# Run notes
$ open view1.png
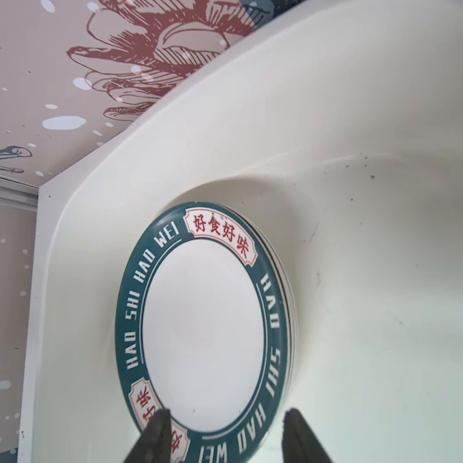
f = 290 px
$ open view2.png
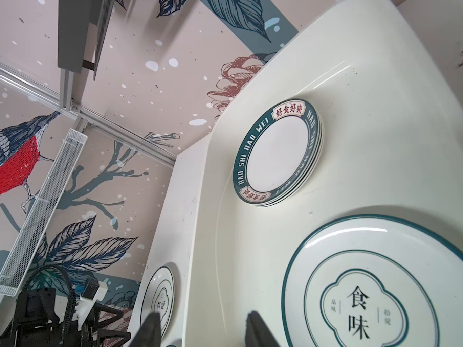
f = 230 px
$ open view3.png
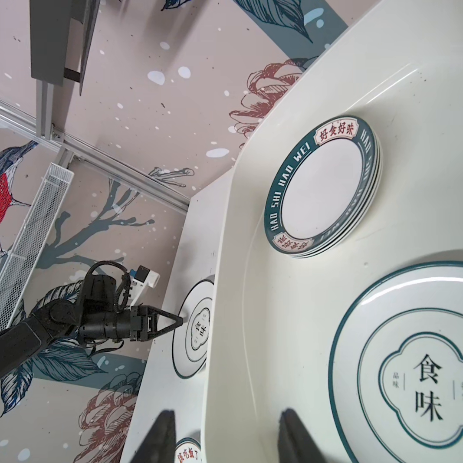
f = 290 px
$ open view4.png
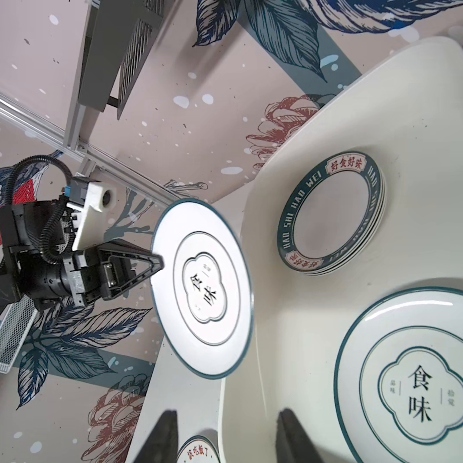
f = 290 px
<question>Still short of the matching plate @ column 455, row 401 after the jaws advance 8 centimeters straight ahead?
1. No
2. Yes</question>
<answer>2</answer>
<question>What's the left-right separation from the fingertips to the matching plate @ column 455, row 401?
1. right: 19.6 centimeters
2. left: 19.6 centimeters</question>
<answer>1</answer>
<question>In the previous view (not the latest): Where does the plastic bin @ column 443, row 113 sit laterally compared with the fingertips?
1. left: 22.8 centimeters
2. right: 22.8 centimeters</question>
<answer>2</answer>
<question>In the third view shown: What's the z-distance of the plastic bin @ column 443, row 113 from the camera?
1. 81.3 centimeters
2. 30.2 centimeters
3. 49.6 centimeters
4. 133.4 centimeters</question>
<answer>2</answer>
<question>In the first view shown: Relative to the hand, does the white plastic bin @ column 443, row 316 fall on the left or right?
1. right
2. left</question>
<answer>1</answer>
